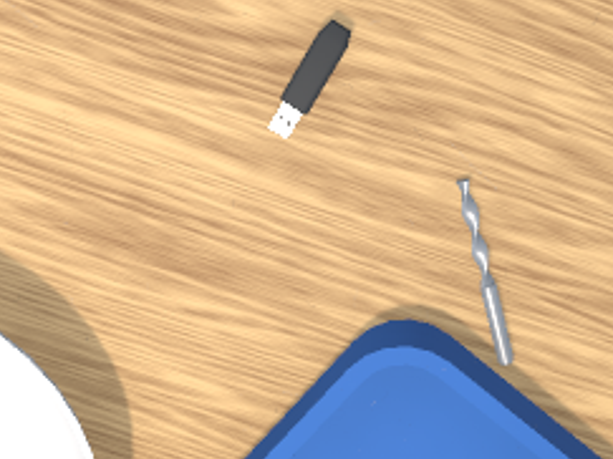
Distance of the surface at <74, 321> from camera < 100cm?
Yes.
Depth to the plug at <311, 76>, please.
35cm.
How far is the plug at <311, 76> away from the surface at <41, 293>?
15cm.
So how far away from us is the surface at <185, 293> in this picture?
40cm.
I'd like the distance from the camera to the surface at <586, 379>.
38cm.
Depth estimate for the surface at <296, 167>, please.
37cm.
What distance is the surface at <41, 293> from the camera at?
41cm.
